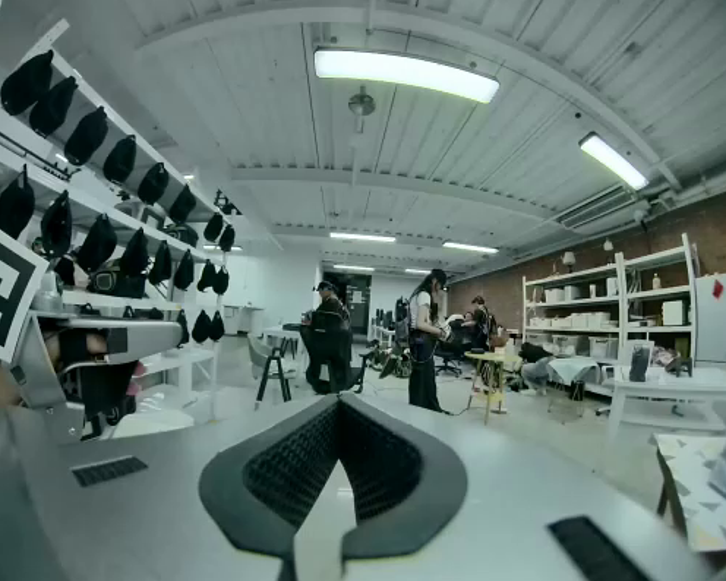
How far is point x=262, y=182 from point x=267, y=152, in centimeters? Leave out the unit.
42
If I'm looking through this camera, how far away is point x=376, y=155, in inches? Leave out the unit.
92
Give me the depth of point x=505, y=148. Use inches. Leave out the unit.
77
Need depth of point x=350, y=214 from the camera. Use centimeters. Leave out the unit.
387
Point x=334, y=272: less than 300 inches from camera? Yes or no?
yes
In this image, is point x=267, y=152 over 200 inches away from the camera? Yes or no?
no
